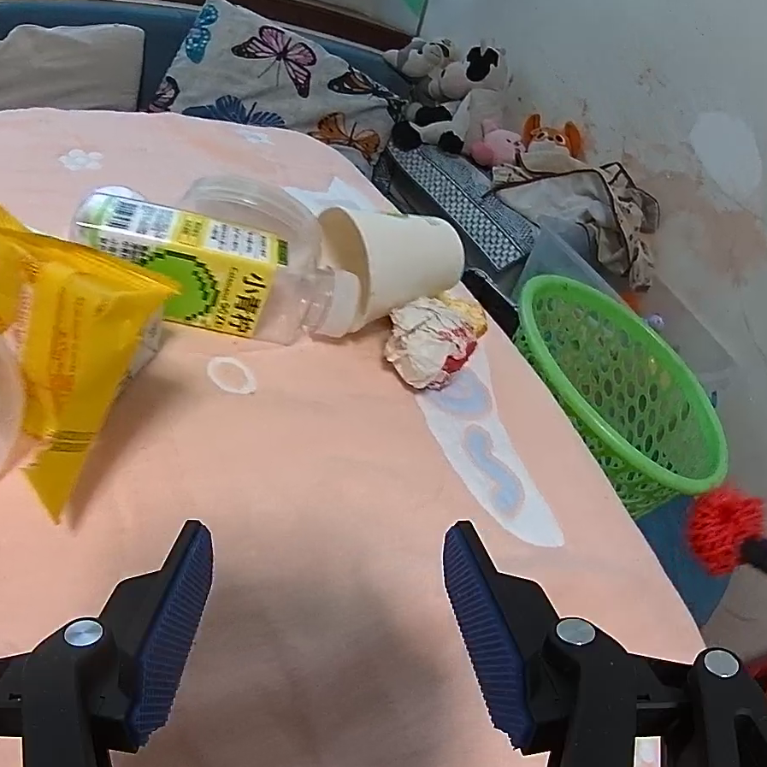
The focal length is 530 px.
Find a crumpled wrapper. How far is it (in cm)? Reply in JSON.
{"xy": [433, 340], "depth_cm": 29.5}
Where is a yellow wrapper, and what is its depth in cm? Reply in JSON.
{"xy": [70, 357], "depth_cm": 16.0}
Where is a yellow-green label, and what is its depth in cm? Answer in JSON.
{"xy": [198, 272], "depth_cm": 26.1}
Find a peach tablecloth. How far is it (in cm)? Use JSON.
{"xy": [309, 469], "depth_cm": 25.0}
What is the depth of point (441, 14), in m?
1.36
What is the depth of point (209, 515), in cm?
21.3
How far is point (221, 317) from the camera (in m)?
0.28
